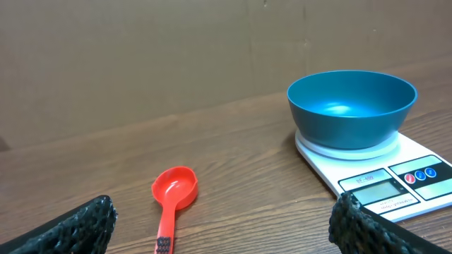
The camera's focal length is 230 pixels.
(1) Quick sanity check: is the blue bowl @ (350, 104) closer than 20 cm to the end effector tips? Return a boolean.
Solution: false
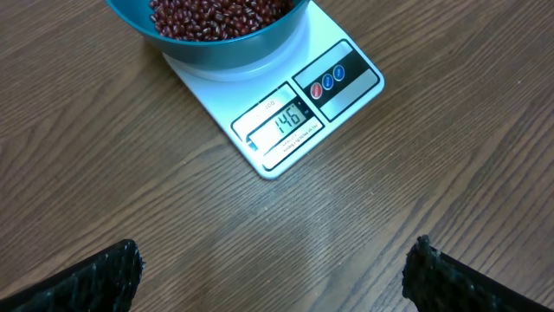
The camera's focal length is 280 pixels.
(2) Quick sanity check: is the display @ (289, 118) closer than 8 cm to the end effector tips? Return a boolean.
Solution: false
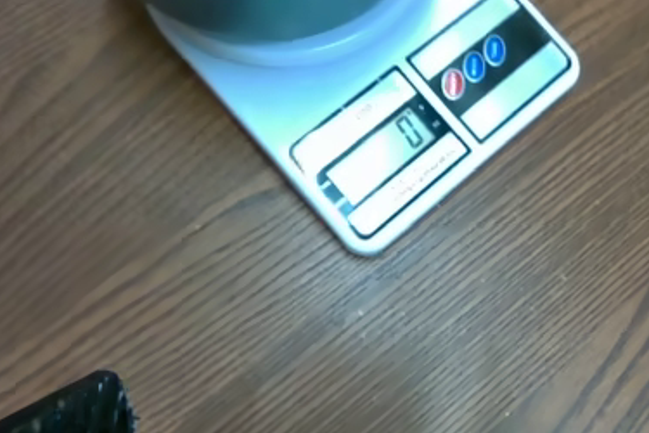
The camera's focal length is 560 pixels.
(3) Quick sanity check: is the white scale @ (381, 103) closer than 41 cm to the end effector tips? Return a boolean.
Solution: true
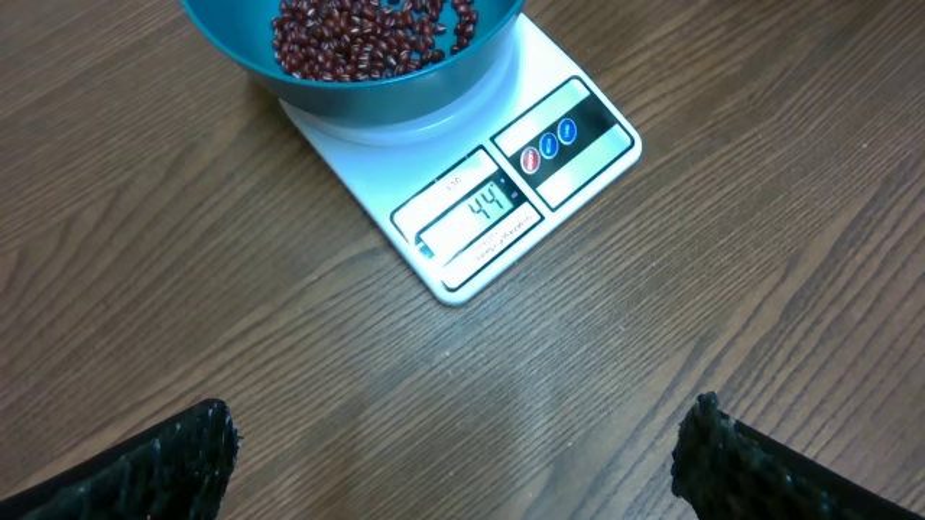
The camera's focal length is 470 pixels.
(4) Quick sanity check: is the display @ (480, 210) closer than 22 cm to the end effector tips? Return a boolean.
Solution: true
